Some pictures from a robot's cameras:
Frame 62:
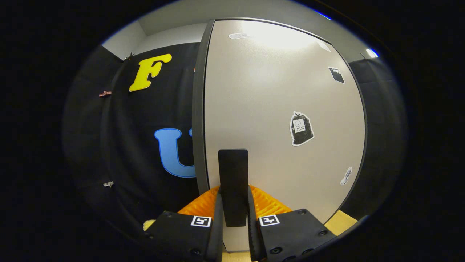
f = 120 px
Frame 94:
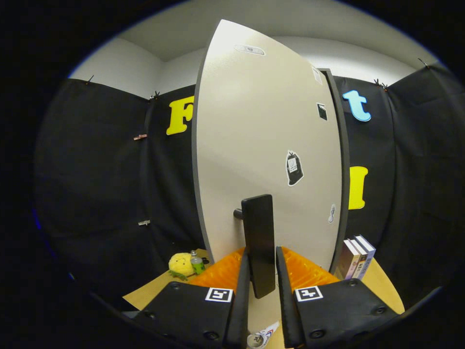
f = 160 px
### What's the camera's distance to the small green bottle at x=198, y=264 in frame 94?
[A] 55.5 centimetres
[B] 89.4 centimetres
[A] 55.5 centimetres

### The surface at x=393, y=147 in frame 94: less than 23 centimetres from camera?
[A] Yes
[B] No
[B] No

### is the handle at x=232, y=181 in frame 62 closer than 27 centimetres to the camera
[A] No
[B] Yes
[B] Yes

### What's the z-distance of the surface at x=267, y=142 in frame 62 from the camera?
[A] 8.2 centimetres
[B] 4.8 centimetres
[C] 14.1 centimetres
[C] 14.1 centimetres

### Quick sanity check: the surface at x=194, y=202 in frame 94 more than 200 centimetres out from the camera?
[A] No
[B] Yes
[A] No

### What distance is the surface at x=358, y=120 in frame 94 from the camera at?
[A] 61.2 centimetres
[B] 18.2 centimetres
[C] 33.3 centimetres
[A] 61.2 centimetres

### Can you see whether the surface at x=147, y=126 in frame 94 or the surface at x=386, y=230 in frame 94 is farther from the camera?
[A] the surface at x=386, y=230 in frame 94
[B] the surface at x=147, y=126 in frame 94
[B] the surface at x=147, y=126 in frame 94

